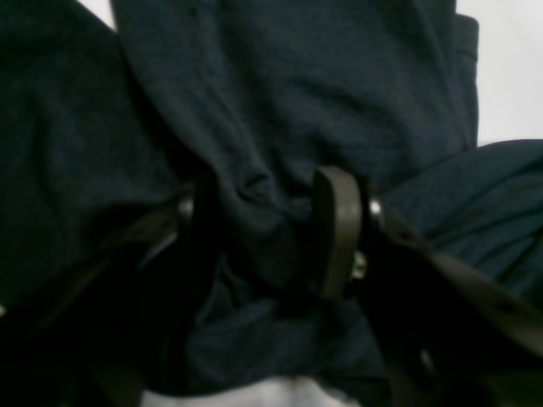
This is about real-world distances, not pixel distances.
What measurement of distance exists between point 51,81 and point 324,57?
0.336 feet

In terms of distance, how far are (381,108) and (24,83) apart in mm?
134

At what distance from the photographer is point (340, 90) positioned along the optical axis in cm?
12.8

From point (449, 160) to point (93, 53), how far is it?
0.498 ft

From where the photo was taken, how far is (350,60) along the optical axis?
13.1cm

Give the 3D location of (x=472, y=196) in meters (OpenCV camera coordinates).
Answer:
(0.094, -0.003, 0.143)

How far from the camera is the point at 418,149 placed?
5.36 inches

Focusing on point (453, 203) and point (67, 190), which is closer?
point (67, 190)

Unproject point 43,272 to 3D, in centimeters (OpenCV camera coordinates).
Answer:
(-7.3, 2.2, 9.7)

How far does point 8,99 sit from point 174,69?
2.17 inches

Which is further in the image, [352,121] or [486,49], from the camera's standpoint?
[486,49]

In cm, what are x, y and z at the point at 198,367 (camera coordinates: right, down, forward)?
(-2.5, 5.7, 10.5)

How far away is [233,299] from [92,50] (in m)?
0.10

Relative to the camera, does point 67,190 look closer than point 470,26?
Yes

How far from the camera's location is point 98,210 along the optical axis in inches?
4.02

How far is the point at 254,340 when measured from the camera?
11.3cm

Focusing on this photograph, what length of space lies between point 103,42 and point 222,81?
0.141 ft

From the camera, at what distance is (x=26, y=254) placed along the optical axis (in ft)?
0.32

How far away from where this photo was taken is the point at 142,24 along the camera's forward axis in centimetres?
11.2

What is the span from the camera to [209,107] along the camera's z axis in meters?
0.12

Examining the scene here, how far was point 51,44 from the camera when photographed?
0.10 metres
